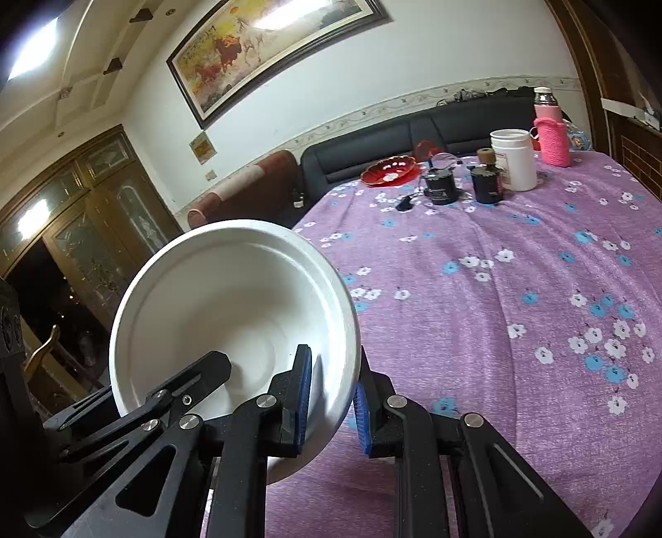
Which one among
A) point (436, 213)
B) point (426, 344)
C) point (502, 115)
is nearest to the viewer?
point (426, 344)

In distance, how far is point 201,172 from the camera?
2335mm

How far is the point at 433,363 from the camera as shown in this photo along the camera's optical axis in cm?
21.2

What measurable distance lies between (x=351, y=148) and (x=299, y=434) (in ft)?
5.471

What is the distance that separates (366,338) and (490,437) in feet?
0.719

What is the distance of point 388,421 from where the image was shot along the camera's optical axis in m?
0.073

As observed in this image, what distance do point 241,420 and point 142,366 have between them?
0.298ft

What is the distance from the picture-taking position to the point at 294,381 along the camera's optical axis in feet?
0.294

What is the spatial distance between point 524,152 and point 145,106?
11.624 ft

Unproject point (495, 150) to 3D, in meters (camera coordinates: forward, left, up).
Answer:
(0.340, -0.307, 0.248)

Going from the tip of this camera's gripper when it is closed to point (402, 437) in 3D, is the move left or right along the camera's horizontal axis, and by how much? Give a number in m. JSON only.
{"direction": "right", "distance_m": 0.021}

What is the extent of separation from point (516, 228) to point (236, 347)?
1.229 ft

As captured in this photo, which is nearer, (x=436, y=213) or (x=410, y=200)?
(x=436, y=213)

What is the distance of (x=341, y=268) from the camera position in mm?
402

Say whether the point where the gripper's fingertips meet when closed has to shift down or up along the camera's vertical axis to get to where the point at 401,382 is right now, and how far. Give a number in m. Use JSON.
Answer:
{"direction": "down", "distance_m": 0.051}

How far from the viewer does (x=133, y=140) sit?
7.497 feet

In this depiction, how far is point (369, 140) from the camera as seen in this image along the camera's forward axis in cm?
138.0

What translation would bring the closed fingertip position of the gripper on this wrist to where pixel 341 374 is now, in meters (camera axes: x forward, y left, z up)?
(-0.036, -0.005, 0.002)

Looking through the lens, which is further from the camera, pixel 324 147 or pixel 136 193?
pixel 136 193

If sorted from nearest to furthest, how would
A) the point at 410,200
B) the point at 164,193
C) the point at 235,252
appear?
the point at 235,252 → the point at 410,200 → the point at 164,193

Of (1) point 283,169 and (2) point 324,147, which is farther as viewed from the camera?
(1) point 283,169

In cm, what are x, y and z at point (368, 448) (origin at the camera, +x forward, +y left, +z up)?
(6.6, -1.3, -5.0)

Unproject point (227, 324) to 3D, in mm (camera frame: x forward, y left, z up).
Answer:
(147, 61, -24)

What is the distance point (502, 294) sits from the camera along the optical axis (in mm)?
225

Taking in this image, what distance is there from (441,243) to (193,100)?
264.5 cm

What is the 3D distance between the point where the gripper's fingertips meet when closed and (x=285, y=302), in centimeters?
3.7

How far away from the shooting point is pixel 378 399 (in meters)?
0.081
